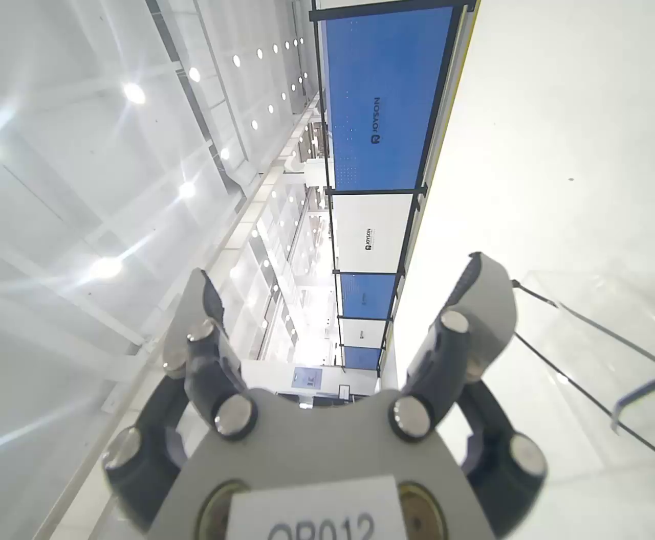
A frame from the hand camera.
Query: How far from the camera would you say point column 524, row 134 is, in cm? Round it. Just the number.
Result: 21
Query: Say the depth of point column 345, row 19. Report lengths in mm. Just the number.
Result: 1002
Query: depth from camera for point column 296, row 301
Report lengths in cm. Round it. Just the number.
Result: 553
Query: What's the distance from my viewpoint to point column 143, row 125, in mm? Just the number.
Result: 2803
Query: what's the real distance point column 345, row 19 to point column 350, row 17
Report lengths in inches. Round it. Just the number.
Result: 1
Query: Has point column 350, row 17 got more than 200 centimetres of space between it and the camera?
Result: nope
